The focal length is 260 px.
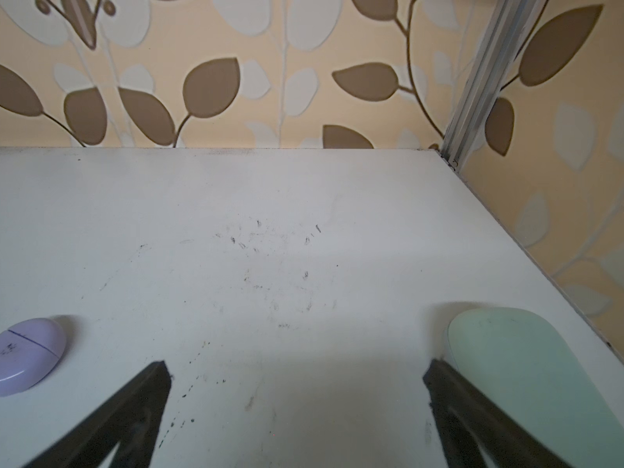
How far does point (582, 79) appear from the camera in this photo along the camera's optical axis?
0.314 m

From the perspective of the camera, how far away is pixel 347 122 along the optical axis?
0.467 m

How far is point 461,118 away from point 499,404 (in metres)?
0.438

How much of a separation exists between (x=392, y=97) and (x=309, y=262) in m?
0.329

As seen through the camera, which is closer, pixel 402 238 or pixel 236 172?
pixel 402 238

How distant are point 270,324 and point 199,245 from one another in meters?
0.121

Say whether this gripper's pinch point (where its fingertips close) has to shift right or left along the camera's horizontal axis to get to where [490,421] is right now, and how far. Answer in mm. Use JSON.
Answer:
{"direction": "right", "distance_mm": 49}

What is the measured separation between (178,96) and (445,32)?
426mm

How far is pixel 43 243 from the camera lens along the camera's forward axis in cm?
26.7

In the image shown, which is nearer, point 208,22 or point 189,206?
point 189,206

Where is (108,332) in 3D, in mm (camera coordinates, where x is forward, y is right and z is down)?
(207, -167, 76)

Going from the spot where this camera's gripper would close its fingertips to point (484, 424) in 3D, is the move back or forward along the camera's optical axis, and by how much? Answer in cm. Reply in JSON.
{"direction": "back", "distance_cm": 2.9}

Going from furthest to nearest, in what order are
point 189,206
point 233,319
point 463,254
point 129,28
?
point 129,28 → point 189,206 → point 463,254 → point 233,319

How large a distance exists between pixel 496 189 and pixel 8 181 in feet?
2.379

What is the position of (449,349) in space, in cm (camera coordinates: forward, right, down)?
(19.0, 9.4, 7.5)

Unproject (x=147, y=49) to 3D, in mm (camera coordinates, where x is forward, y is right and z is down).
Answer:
(375, -250, -261)

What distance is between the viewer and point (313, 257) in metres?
0.279

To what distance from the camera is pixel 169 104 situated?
0.424 meters

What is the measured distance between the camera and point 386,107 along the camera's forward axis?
45.6 centimetres

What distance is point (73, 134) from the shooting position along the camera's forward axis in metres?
0.439

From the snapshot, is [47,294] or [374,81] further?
[374,81]

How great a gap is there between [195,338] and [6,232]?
0.888 ft

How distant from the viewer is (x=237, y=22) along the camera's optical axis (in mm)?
365

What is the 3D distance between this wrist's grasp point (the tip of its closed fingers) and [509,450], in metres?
0.060

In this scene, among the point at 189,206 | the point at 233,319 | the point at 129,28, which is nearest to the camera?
the point at 233,319

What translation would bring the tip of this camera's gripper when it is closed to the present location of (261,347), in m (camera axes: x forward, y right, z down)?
(0.113, -0.034, 0.036)

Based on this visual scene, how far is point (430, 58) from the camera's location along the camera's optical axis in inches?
16.34
